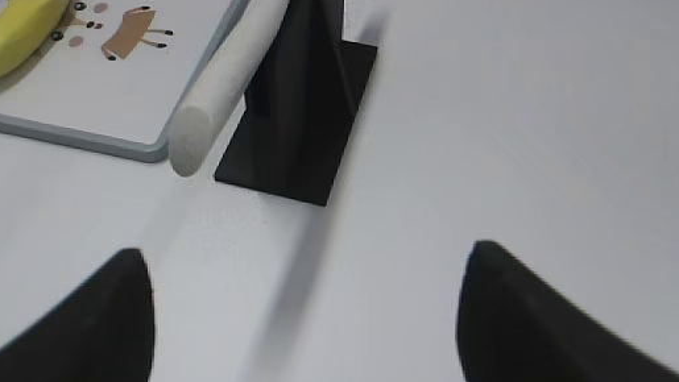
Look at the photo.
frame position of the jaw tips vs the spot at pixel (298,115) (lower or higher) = lower
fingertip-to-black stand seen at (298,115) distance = 30 centimeters
